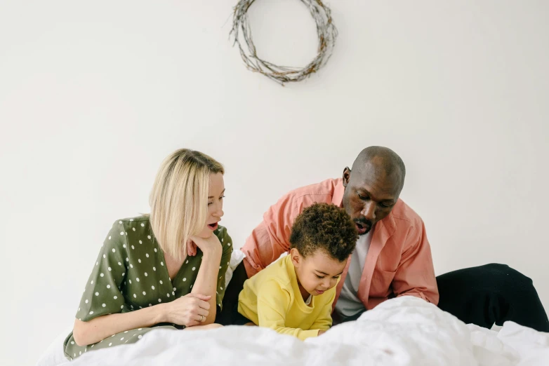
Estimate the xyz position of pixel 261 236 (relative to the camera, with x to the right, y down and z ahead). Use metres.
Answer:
(-0.05, 0.19, 1.79)

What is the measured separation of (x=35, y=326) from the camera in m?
2.18

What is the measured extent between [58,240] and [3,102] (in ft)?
2.05

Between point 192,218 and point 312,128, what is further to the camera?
point 312,128

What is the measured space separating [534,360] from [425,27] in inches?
65.4

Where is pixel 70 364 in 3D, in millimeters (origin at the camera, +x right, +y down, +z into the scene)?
(-359, 320, 887)

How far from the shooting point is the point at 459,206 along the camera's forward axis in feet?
7.78

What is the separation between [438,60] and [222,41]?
3.22 ft

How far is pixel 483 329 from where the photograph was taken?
4.30 ft

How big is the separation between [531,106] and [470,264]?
2.61ft

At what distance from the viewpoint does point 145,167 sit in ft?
7.17

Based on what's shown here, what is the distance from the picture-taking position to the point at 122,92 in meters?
2.15

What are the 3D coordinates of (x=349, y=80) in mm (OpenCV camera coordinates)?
(336, -462, 2266)

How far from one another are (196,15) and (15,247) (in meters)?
1.26

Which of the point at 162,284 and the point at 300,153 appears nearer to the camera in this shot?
the point at 162,284

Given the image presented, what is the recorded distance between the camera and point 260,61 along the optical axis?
7.19 ft

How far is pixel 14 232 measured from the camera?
7.02 ft

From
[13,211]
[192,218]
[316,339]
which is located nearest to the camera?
[316,339]

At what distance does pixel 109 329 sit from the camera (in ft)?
4.44

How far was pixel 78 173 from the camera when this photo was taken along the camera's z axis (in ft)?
7.07

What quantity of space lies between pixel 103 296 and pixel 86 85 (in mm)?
1101

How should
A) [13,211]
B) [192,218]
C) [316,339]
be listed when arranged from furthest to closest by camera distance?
[13,211] → [192,218] → [316,339]
